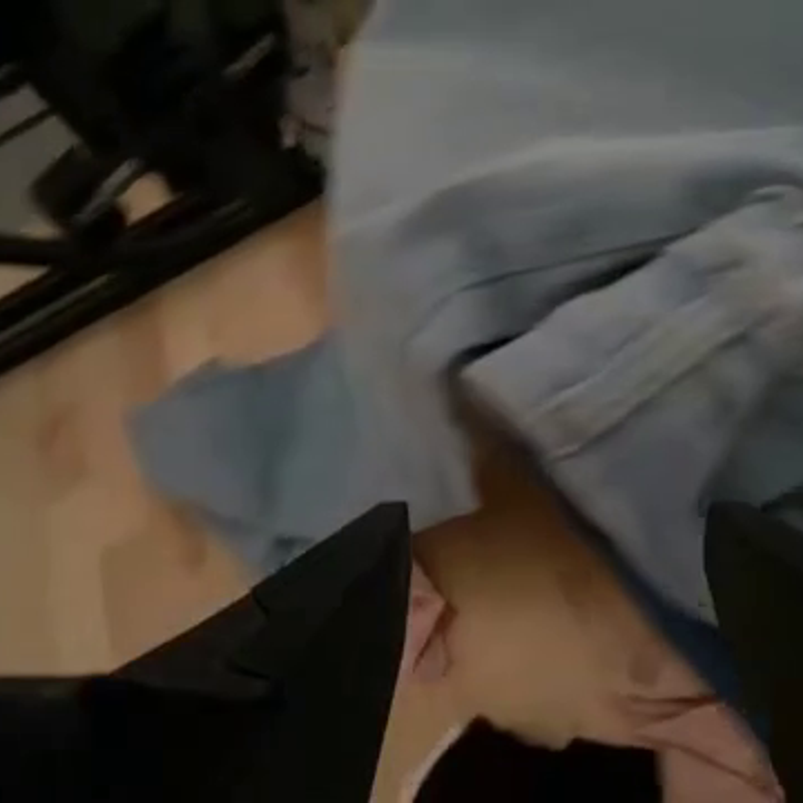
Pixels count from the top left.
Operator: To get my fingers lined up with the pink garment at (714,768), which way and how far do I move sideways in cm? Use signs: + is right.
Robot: 10.3
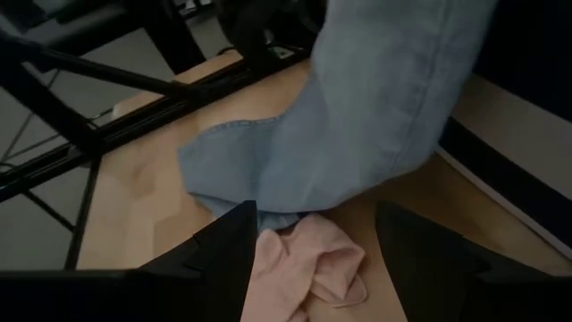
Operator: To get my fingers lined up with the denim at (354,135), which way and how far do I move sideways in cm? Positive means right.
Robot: 4.1
